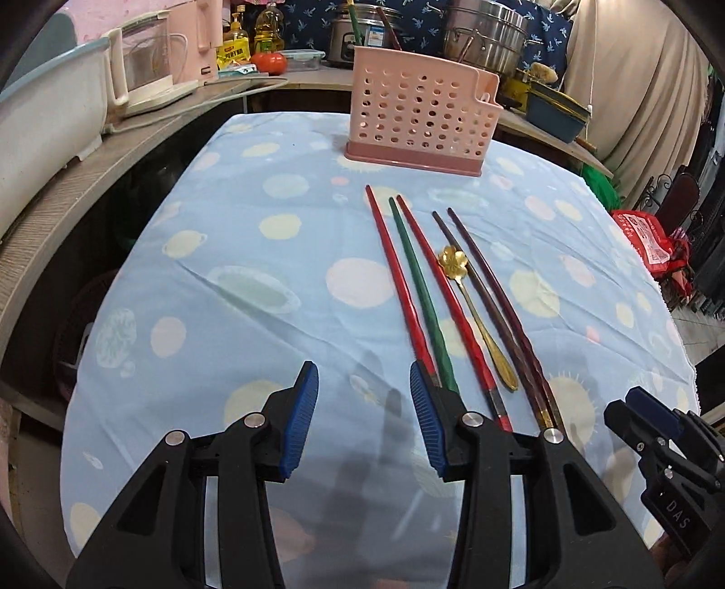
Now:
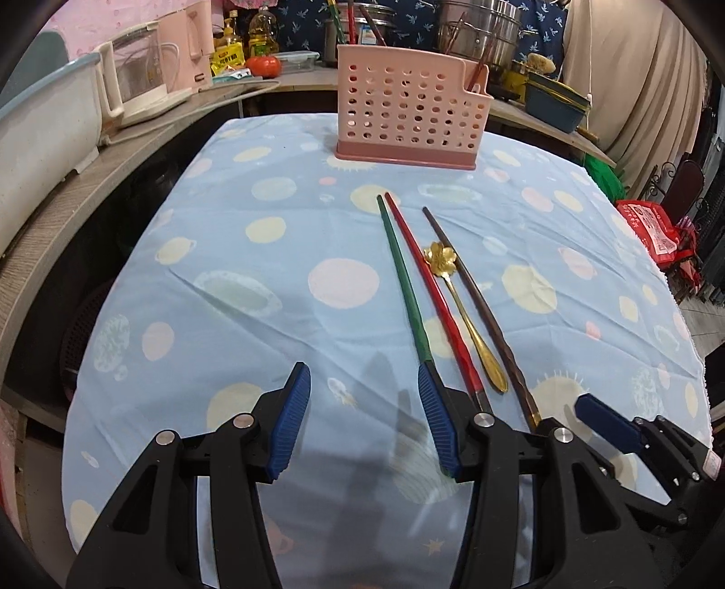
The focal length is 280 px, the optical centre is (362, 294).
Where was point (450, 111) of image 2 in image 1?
[460, 119]
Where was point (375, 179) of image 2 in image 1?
[386, 181]
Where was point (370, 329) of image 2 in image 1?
[389, 328]
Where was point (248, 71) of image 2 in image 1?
[254, 67]
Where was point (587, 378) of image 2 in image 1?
[587, 379]
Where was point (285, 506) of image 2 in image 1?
[308, 505]
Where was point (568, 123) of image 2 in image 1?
[567, 133]
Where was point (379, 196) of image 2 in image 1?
[391, 198]
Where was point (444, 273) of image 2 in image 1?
[457, 276]
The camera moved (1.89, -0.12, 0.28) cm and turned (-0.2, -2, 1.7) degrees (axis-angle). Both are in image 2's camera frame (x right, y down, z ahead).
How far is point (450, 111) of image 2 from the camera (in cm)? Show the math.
In image 1: (460, 119)
Lens distortion: too large to triangulate
Depth by eye: about 26.6 cm
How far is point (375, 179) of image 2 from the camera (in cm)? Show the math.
In image 1: (386, 181)
Lens distortion: too large to triangulate
Depth by eye: about 28.4 cm
